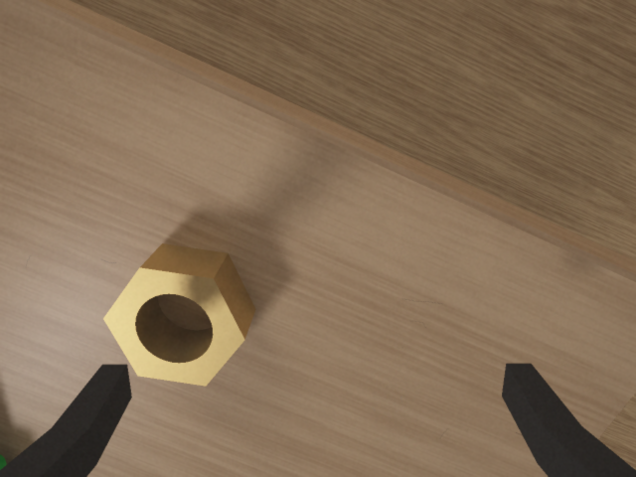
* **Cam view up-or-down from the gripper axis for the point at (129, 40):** up
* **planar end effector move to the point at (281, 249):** left 12 millimetres, up 22 millimetres
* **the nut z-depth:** 181 millimetres
